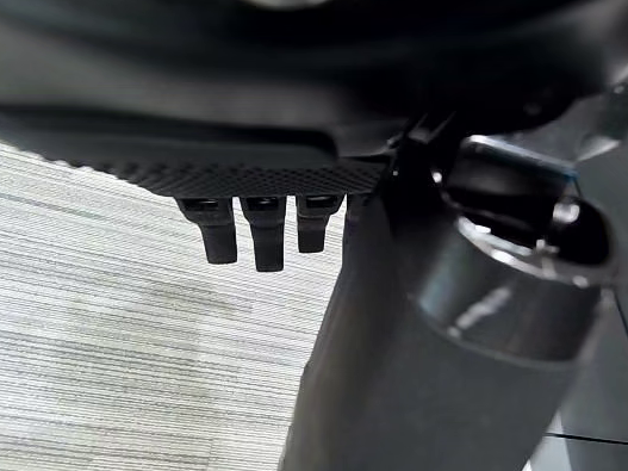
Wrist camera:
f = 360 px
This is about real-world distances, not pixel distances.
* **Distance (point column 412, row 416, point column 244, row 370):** 51.0cm
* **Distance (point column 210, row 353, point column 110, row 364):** 13.1cm
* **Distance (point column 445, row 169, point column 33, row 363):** 58.3cm
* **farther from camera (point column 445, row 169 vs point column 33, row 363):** Point column 33, row 363
